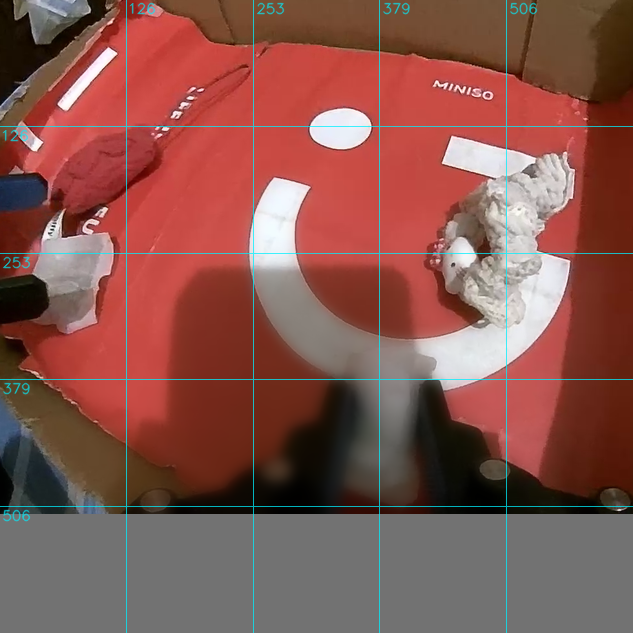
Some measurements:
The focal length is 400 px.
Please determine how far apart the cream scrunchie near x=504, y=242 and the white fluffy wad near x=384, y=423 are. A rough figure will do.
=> Around 7 centimeters, point to point.
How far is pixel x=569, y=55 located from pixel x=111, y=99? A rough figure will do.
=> About 29 centimeters apart.
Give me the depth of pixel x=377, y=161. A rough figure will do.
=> Looks like 19 centimeters.
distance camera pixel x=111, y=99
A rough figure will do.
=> Approximately 24 centimeters.
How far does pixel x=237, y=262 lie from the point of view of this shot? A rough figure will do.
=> Looks like 17 centimeters.
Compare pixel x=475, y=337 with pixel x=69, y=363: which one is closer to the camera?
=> Pixel x=475, y=337 is closer to the camera.
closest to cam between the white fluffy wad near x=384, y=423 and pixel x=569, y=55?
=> The white fluffy wad near x=384, y=423 is closer to the camera.
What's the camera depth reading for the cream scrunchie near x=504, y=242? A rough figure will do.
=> Somewhere near 11 centimeters.
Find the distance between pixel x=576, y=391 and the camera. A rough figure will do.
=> 11 centimeters or so.
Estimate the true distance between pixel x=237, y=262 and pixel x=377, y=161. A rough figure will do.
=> 8 centimeters
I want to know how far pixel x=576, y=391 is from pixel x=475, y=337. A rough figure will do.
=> About 4 centimeters.
